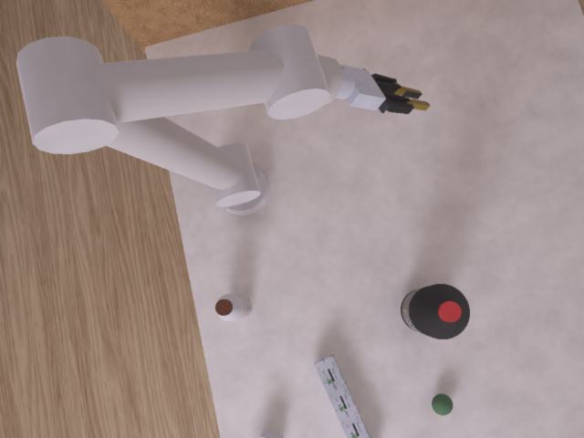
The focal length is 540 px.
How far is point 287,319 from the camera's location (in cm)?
110.7

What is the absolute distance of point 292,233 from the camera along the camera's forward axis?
113.5 cm

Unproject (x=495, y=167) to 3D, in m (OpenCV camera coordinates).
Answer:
(0.423, -0.107, 1.111)

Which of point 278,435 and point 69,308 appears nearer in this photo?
point 278,435

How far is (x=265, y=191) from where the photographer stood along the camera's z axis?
3.677 feet

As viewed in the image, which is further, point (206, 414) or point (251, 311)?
point (206, 414)

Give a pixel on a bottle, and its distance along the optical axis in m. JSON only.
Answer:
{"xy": [234, 307], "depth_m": 0.992}

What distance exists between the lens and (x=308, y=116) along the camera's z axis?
3.849ft

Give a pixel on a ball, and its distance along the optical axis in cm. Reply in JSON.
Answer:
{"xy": [442, 404], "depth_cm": 101.1}

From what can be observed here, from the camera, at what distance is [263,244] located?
3.734 feet

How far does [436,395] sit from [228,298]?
441 mm

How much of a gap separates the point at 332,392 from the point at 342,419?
0.171 ft

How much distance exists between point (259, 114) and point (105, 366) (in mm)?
1307

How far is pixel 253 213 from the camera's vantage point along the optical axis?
3.758 feet

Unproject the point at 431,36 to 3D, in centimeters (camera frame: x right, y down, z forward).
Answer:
(30.5, -40.1, 117.3)

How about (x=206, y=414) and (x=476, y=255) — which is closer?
(x=476, y=255)

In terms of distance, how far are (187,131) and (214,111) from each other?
1.320ft

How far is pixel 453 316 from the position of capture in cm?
77.4

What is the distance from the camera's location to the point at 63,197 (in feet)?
7.044
